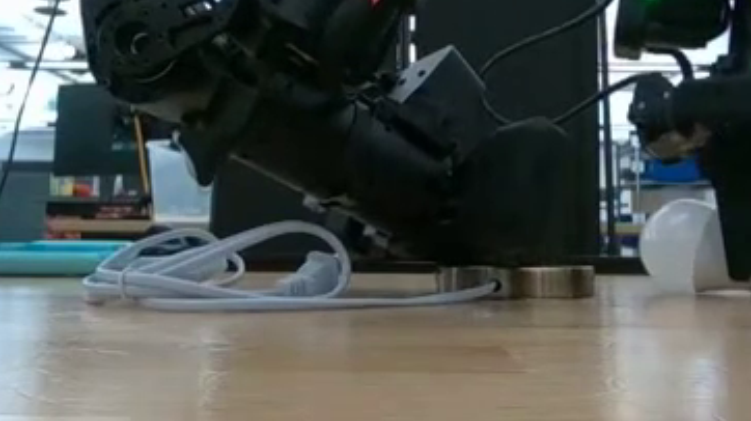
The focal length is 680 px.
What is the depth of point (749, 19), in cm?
43.2
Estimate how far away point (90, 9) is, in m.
0.327
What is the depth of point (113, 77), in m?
0.322
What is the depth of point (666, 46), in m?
0.466
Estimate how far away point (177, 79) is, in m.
0.325
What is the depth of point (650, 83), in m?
0.447
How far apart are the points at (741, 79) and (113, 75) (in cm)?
31.9
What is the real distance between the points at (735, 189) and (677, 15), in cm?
12.4
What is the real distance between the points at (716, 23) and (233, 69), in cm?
31.4
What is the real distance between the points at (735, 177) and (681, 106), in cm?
6.1
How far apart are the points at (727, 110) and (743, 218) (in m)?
0.071
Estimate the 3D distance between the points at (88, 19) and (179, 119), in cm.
6.6
